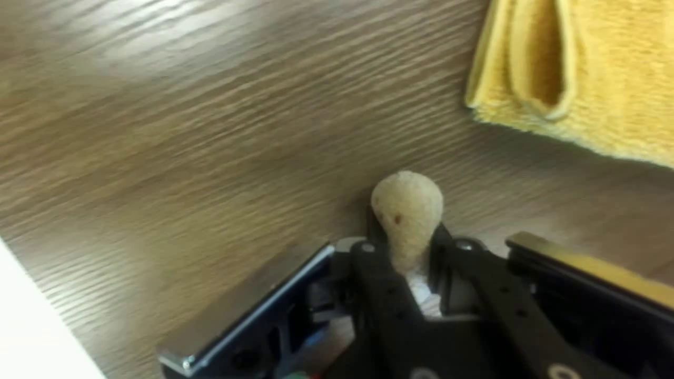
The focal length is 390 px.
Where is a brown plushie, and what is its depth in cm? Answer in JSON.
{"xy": [407, 202], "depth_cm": 14.5}
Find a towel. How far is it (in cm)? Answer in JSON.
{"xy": [606, 68], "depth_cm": 15.3}
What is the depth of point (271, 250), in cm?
17.9
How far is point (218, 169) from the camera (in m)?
0.167
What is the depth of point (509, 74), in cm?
15.9
